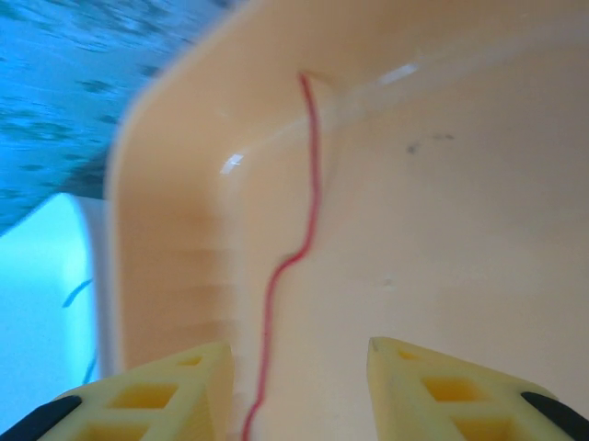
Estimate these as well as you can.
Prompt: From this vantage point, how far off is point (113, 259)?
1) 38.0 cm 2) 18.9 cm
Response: 2

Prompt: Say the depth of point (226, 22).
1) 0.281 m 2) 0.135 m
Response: 2

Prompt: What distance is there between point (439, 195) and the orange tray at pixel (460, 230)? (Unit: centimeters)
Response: 1.6 cm

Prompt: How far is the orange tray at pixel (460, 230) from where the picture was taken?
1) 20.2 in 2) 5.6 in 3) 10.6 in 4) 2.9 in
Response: 2

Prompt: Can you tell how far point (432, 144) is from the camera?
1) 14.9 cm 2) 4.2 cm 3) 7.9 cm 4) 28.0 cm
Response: 1

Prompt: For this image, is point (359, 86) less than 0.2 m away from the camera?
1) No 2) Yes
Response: 2

